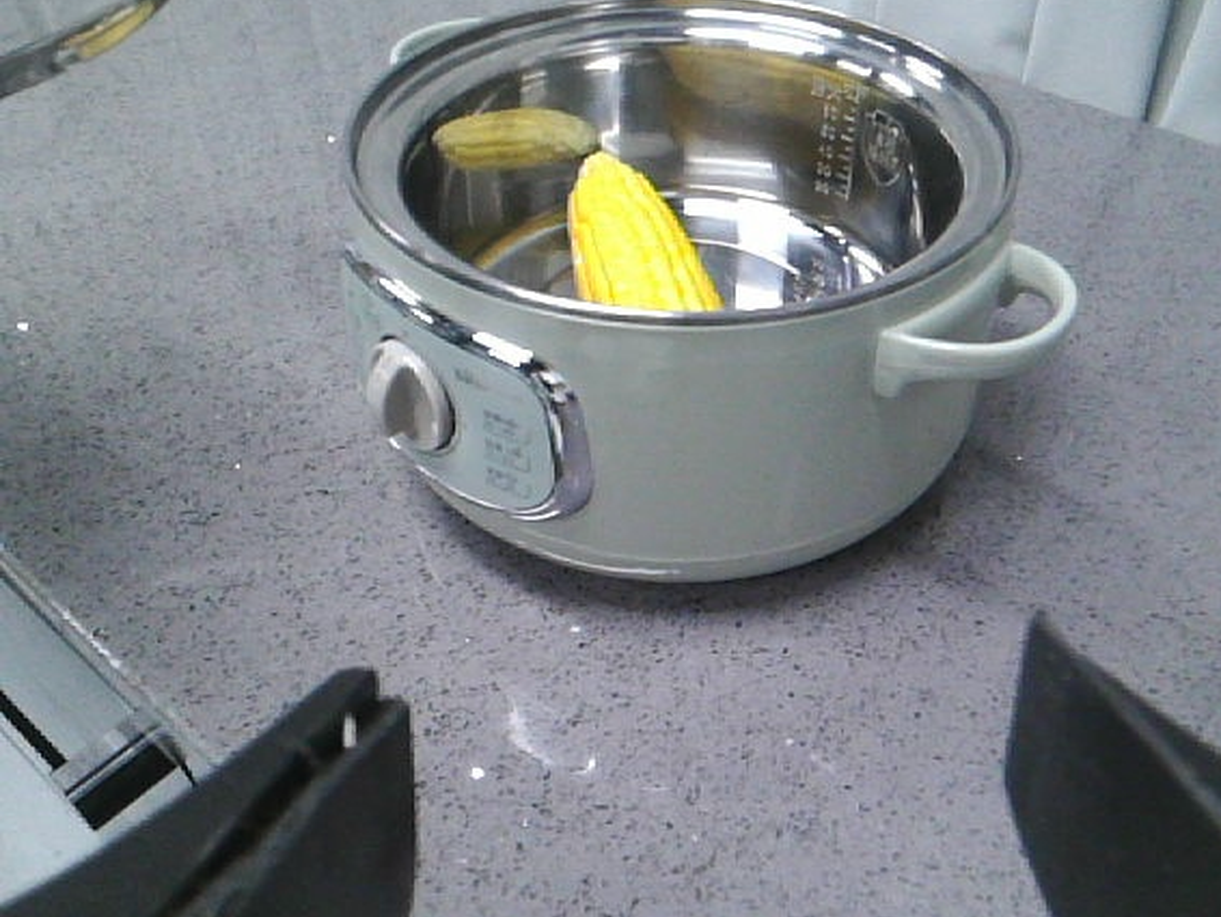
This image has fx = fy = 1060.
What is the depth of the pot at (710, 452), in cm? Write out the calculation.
Actual size ≈ 21.9 cm
Opposite edges: (357, 334), (1009, 240)
Size in the image = √((1009 − 357)² + (334 − 240)²) = 659 px
Distance from the camera = focal length × actual size / size in the image = 1060 × 21.9 / 659 = 35.2 cm
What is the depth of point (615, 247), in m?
0.41
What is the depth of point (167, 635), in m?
0.38
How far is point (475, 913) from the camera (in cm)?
31.3
